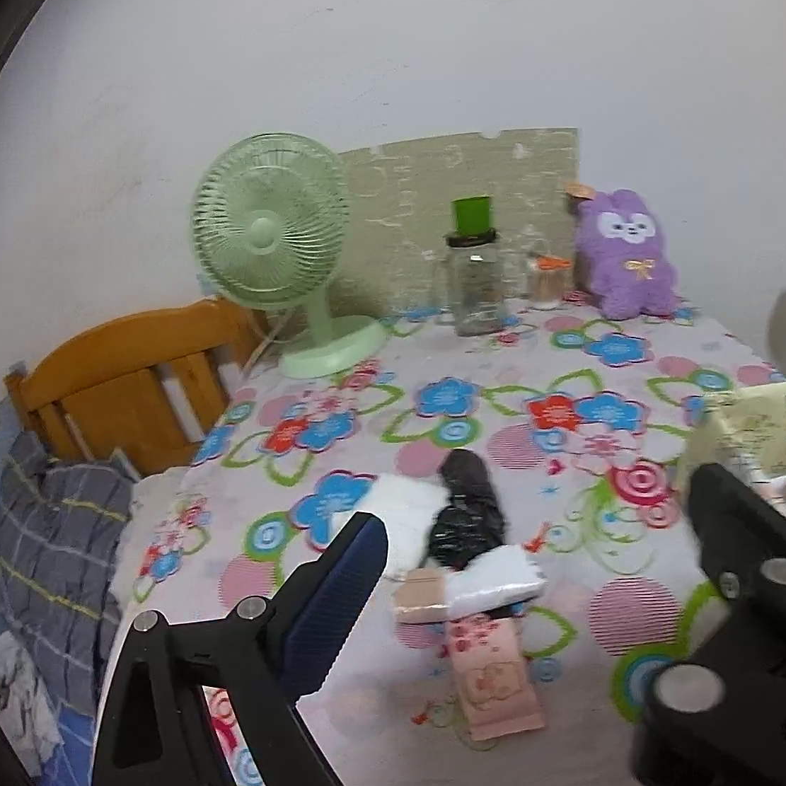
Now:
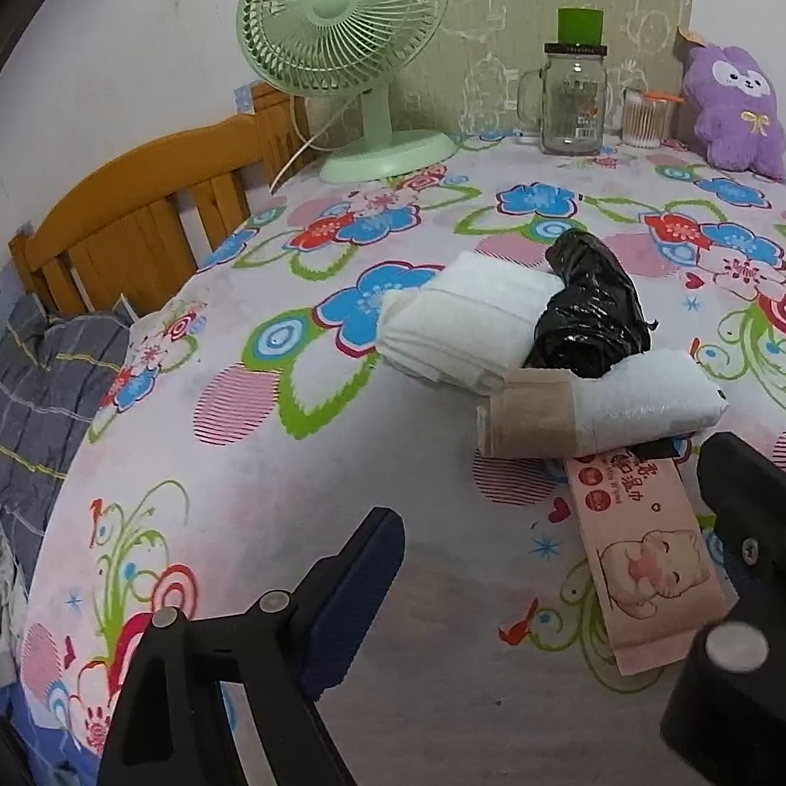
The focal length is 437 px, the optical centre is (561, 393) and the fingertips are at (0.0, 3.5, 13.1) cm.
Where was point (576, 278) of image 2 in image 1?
[449, 499]
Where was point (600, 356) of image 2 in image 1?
[464, 555]
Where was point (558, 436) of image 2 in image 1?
[435, 610]
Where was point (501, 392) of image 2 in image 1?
[405, 584]
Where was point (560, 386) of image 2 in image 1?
[437, 579]
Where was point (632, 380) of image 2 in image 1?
[482, 572]
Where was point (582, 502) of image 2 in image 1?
[453, 647]
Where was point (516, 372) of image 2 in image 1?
[413, 571]
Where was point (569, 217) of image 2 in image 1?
[467, 415]
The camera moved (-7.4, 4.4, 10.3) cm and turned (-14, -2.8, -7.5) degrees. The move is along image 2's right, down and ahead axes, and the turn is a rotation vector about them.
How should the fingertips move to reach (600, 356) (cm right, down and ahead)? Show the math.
In image 1: (464, 555)
Lens distortion: too large to triangulate
Depth ≈ 17.5 cm
Right of the camera = (x - centre x) * depth / focal length = (600 - 561) * 17.5 / 437 = 1.6 cm
Down from the camera = (y - centre y) * depth / focal length = (356 - 393) * 17.5 / 437 = -1.5 cm
Offset = (right, down, depth) - fingertips = (1.6, -1.5, 17.5) - (0.0, 3.5, 13.1) = (1.6, -5.0, 4.4) cm
Between the fingers? no
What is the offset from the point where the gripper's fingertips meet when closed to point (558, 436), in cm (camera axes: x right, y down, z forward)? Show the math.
In image 1: (435, 610)
Lens distortion: too large to triangulate
Depth ≈ 15.3 cm
Right of the camera = (x - centre x) * depth / focal length = (558 - 561) * 15.3 / 437 = -0.1 cm
Down from the camera = (y - centre y) * depth / focal length = (436 - 393) * 15.3 / 437 = 1.5 cm
Offset = (right, down, depth) - fingertips = (-0.1, 1.5, 15.3) - (0.0, 3.5, 13.1) = (-0.1, -2.0, 2.2) cm
Between the fingers? no
